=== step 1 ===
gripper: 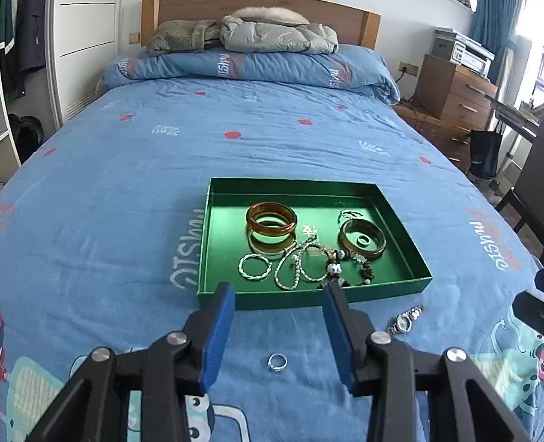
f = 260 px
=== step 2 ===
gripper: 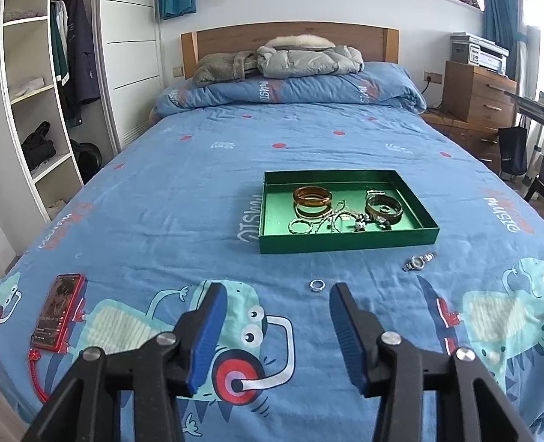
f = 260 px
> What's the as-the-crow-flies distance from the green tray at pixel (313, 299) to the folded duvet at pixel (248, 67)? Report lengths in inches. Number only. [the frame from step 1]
44.9
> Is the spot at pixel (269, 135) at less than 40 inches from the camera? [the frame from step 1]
yes
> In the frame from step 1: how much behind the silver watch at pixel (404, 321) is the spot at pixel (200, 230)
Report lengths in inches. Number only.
3.4
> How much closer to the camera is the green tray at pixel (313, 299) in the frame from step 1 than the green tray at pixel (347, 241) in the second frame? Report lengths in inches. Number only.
3.9
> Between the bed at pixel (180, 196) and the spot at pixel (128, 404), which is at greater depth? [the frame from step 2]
bed at pixel (180, 196)
